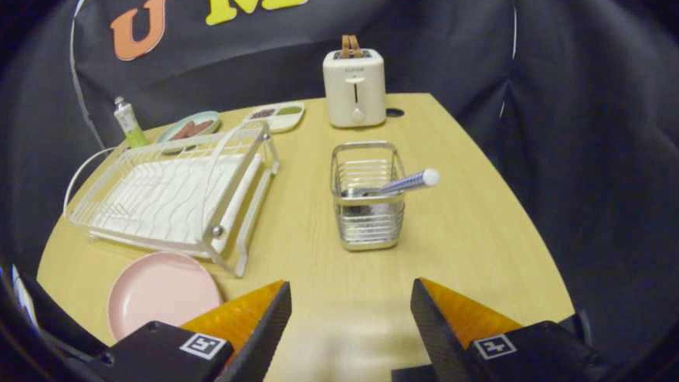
Would you say the pale wooden counter seen at [470, 230] lies more than 100 mm from where the camera is? True or false?

True

What's the range from the camera to pixel [457, 141]? Roughly is fine. Tell me briefly.

Pixel [457, 141] is at a depth of 447 mm.

Can you tell how far pixel [252, 45] is from the camera? Roughly is fine. Tell me briefly.

Pixel [252, 45] appears at a camera distance of 615 mm.

What is the distance between the camera and pixel [258, 335]? Roughly is fine. Tell me briefly.

Seen from the camera, pixel [258, 335] lies at a depth of 83 mm.

Camera distance of pixel [334, 107]? Roughly is fine. Tell me briefly.

From the viewpoint of this photo, pixel [334, 107] is 483 mm away.

In three-dimensional space, how far apart are pixel [472, 22] and the pale wooden counter seen at [470, 230]? Roughly is fine. Tell me briefly.

The distance from pixel [472, 22] to the pale wooden counter seen at [470, 230] is 781 mm.

